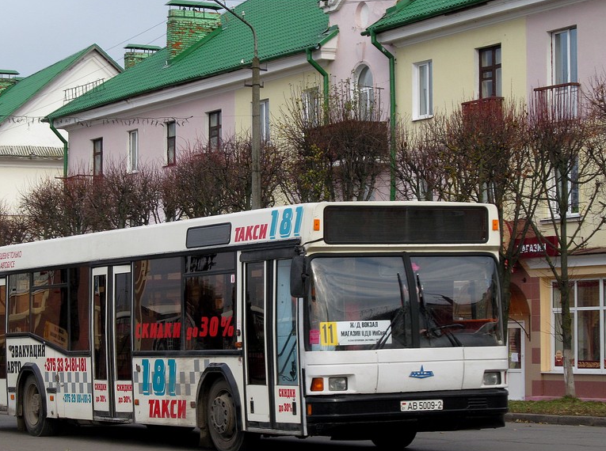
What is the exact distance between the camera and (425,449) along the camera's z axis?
50.4 ft

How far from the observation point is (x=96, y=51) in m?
61.7

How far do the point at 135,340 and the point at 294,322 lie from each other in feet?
12.8

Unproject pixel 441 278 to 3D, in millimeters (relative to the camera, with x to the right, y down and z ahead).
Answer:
(1504, 580, 13839)

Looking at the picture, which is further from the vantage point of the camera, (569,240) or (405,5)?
(405,5)

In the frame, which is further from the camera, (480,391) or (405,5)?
(405,5)

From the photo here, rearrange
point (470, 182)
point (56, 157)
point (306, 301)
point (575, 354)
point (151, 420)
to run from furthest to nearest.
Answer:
point (56, 157)
point (575, 354)
point (470, 182)
point (151, 420)
point (306, 301)

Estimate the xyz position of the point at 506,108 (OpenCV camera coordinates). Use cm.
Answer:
(445, -257, 2787)

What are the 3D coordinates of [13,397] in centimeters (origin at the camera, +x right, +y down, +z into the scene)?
(-458, 273, 2002)

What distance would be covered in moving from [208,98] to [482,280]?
27.7 metres

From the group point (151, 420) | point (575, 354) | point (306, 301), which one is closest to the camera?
point (306, 301)

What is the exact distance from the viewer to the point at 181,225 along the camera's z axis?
627 inches

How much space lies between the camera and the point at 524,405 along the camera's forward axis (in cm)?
2472

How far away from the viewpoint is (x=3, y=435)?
64.4 feet

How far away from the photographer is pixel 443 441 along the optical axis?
664 inches

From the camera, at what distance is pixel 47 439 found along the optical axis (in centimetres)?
1868

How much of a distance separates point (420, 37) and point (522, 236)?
7.86 m

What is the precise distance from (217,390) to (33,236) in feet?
91.2

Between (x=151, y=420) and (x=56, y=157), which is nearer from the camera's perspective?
(x=151, y=420)

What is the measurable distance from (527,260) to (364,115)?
5.23 metres

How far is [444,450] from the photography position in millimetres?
15167

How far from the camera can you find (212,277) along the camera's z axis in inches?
596

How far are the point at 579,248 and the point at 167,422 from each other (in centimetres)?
1406
